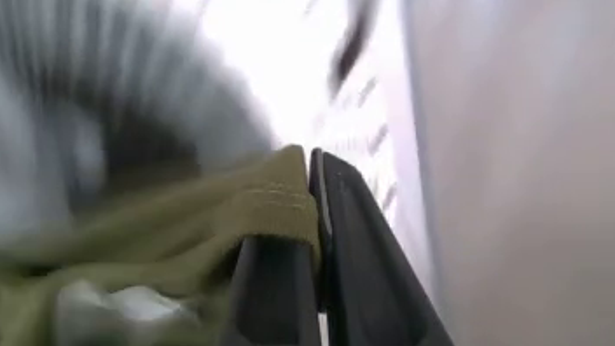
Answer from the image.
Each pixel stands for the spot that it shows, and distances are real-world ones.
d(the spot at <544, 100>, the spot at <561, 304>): 31.6 centimetres
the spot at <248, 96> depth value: 53.0 centimetres
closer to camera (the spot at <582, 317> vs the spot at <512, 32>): the spot at <582, 317>
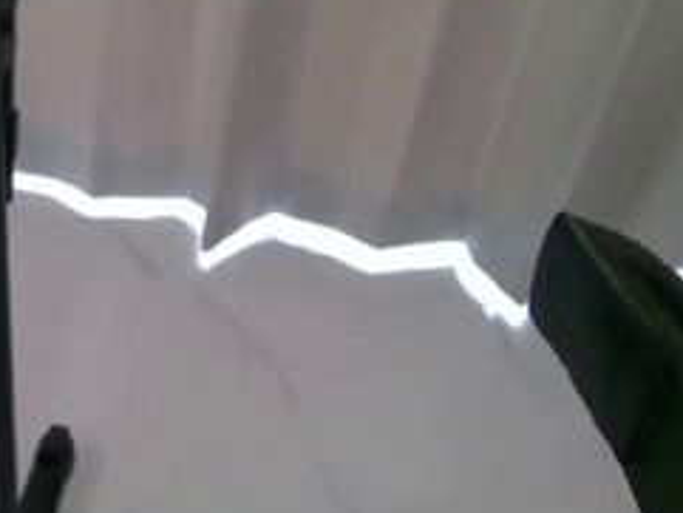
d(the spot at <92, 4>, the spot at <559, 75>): 56.6 centimetres
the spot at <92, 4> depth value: 112.2 centimetres
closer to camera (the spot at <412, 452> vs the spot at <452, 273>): the spot at <412, 452>
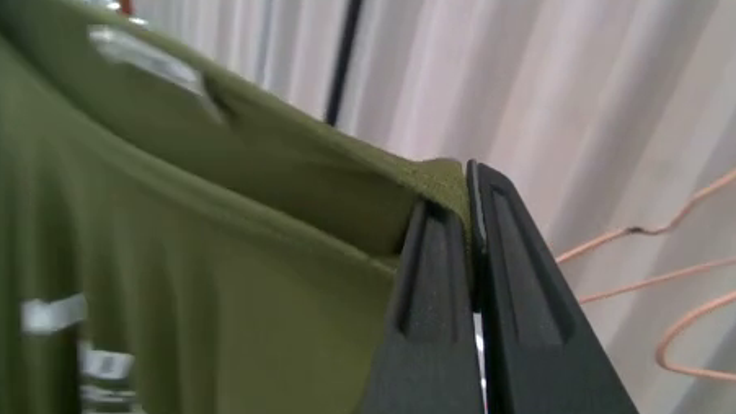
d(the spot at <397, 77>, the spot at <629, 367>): 101.4 centimetres
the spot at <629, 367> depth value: 110.8 centimetres
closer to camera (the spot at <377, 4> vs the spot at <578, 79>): the spot at <578, 79>
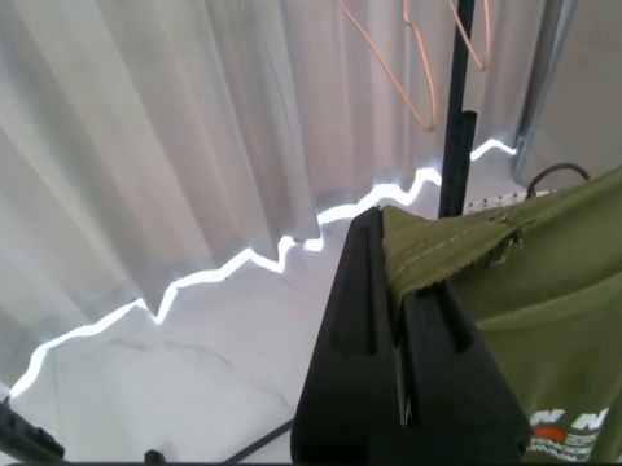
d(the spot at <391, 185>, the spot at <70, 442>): 125.6 centimetres
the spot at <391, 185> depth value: 160.5 centimetres
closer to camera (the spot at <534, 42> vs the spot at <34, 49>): the spot at <34, 49>
